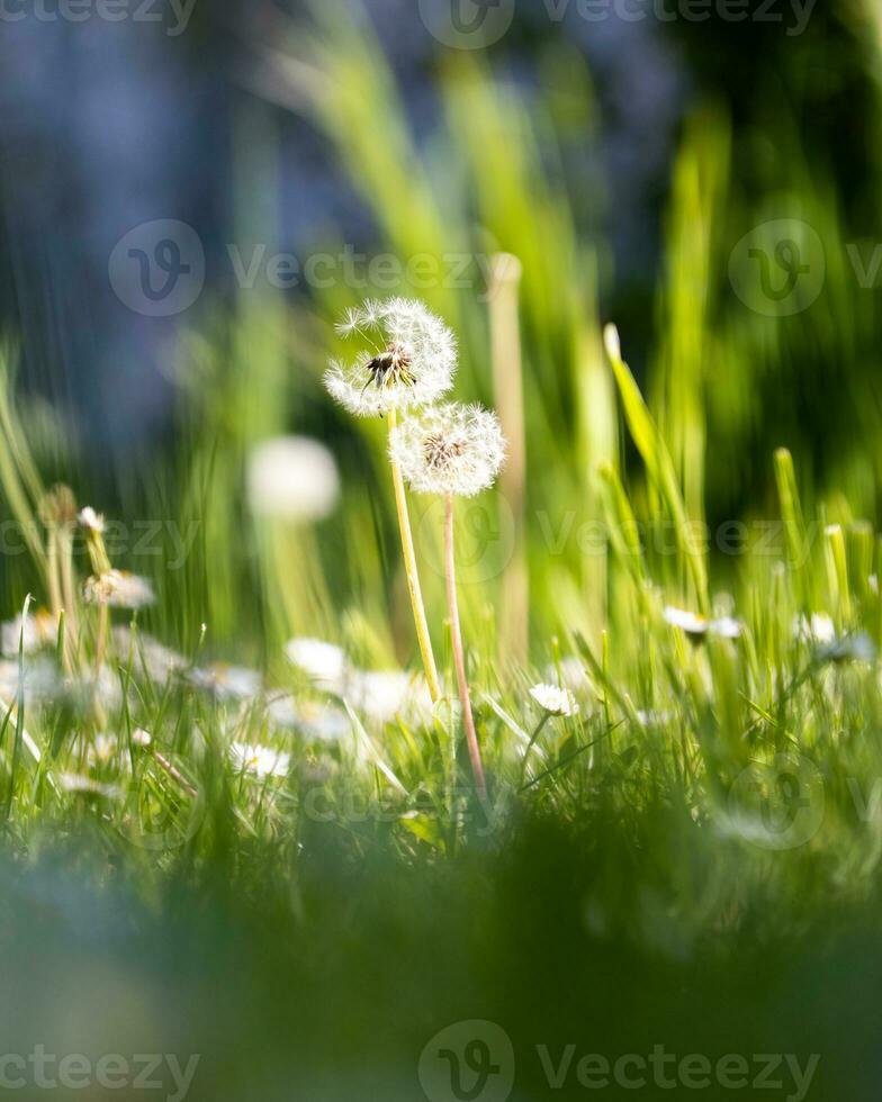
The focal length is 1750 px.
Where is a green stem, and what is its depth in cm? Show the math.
Pixel: (414, 576)
Endpoints: (389, 412), (434, 702)
Apparent size = √((434 − 389)² + (702 − 412)²) = 293 px
Physical size ≈ 8.8 cm
Distance from the camera = focal length × physical size ÷ apparent size = 1750 × 8.8 ÷ 293 = 52.6 cm
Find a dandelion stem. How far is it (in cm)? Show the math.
Pixel: (458, 647)
Endpoints: (444, 498), (483, 795)
Apparent size = √((483 − 444)² + (795 − 498)²) = 300 px
Physical size ≈ 9.0 cm
Distance from the camera = focal length × physical size ÷ apparent size = 1750 × 9.0 ÷ 300 = 52.5 cm
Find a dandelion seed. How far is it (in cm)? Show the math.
Pixel: (394, 359)
Endpoints: (338, 400), (442, 322)
Apparent size = √((442 − 338)² + (400 − 322)²) = 130 px
Physical size ≈ 4.0 cm
Distance from the camera = focal length × physical size ÷ apparent size = 1750 × 4.0 ÷ 130 = 53.8 cm
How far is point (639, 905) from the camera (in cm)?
44.9
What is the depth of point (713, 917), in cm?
45.2
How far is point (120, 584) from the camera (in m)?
0.60
